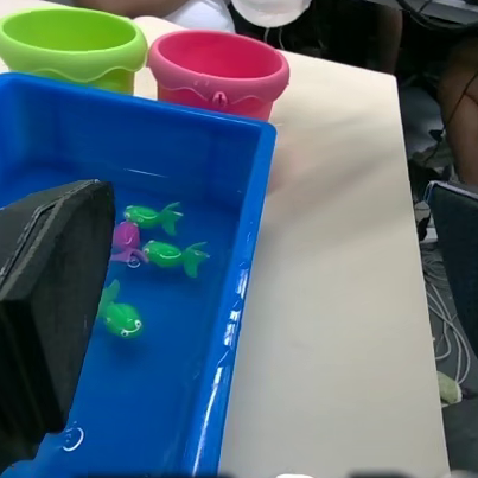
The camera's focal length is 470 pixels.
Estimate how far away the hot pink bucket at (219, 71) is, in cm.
36.4
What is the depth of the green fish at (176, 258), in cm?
28.2
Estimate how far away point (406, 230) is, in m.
0.380
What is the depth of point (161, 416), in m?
0.211
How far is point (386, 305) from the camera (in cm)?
31.1
